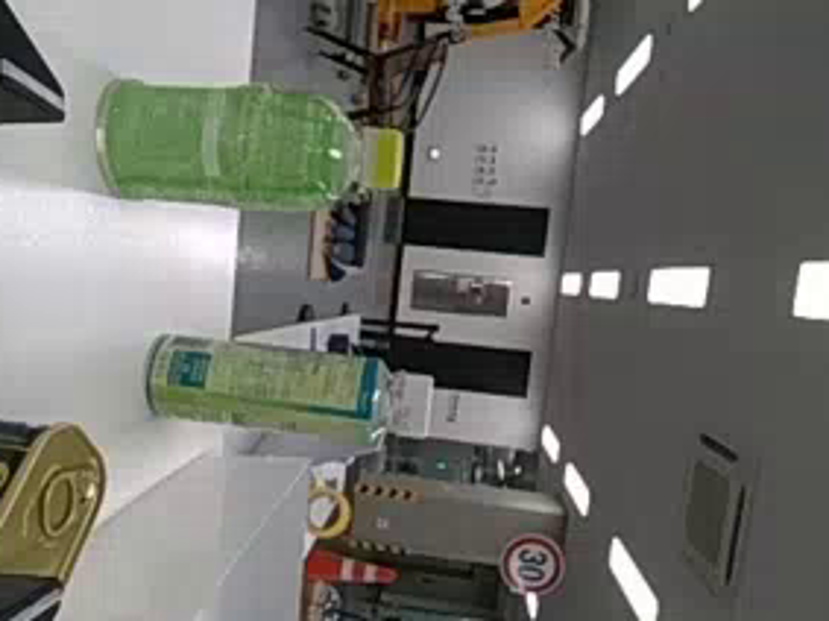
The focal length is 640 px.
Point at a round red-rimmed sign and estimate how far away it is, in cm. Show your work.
Pixel: (534, 563)
Edge pixels: (502, 563), (563, 563)
Size in pixels = 563 − 502 = 61 px
Actual size ≈ 44.4 cm
Distance = focal length × actual size ÷ size in pixels = 640 × 44.4 ÷ 61 = 465.8 cm
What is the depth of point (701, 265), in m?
4.574
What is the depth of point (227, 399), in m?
0.394
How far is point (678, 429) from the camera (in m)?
4.621
